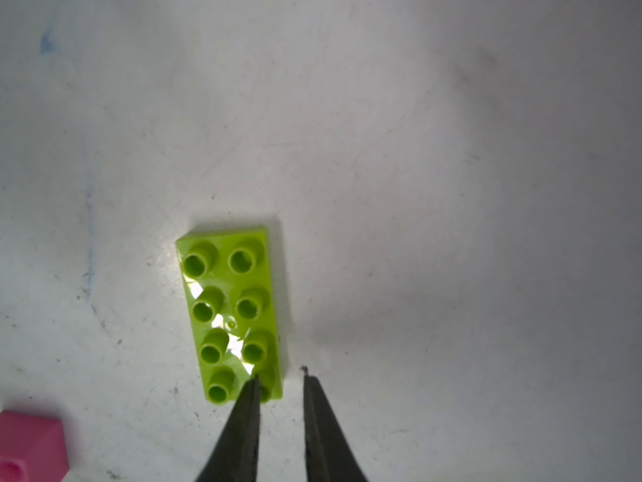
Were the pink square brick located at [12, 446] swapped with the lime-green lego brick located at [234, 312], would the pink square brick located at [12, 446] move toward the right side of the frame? Yes.
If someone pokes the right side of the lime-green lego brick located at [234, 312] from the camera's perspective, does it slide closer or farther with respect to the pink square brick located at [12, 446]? Closer.
